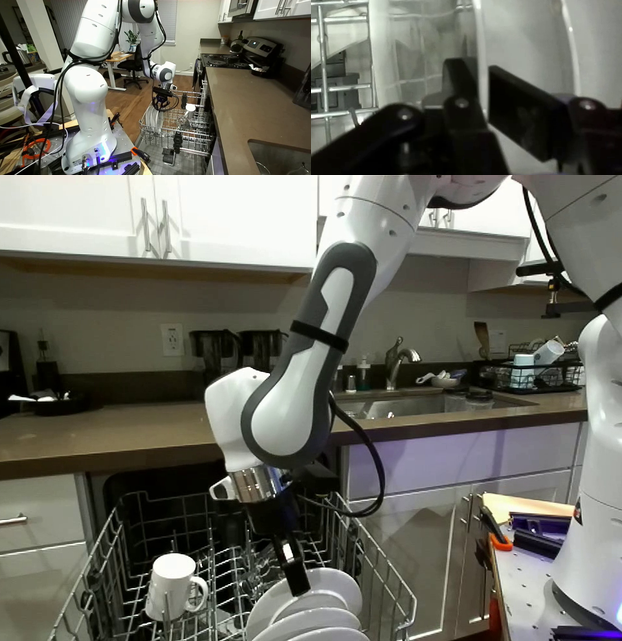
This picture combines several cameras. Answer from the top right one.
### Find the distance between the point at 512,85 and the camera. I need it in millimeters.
Around 149 millimeters.

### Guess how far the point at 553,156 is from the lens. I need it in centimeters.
Around 11.1 centimeters.

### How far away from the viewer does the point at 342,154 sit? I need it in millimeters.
Around 100 millimeters.

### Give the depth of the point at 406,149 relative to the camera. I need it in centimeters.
Around 11.9 centimeters.

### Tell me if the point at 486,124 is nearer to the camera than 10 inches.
Yep.

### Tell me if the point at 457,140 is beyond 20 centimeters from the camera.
Nope.

